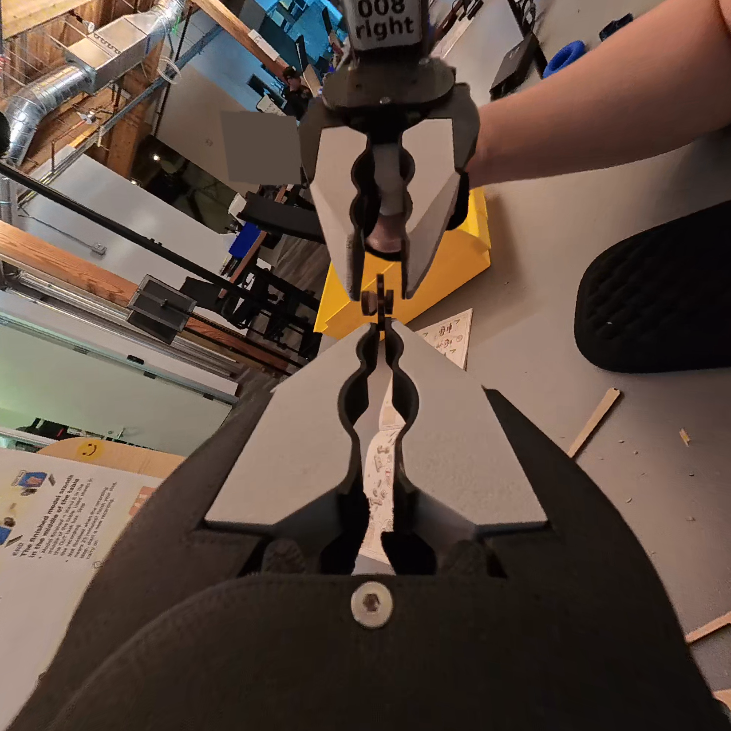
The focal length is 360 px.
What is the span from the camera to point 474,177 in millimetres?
280

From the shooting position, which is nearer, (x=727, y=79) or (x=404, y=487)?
(x=404, y=487)

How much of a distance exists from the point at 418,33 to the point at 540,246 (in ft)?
0.912

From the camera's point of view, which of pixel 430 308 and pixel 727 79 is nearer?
pixel 727 79

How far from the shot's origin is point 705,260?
0.780 feet

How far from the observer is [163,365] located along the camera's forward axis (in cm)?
396.5

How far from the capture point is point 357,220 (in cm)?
15.9

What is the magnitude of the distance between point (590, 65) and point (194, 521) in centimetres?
37.2

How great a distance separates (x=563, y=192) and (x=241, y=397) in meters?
4.193

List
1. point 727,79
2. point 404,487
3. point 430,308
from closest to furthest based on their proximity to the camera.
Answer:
point 404,487
point 727,79
point 430,308

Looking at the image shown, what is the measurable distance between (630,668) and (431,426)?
0.163 ft

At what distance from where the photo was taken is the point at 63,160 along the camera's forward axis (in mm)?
4491

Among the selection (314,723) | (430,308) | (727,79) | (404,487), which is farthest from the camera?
(430,308)

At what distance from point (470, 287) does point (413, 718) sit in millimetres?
477

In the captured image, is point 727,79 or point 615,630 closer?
point 615,630

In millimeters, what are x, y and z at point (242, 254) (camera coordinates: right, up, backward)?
(-824, 752, -2427)

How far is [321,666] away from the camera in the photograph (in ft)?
0.151

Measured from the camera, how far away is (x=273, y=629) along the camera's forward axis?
50mm

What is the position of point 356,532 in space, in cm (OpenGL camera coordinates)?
(-1.0, -19.8, -43.5)

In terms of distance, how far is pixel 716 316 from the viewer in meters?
0.219

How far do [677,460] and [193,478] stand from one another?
28.1cm

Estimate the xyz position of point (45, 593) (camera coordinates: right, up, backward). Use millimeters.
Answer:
(-305, -216, -365)

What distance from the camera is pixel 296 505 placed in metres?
0.069
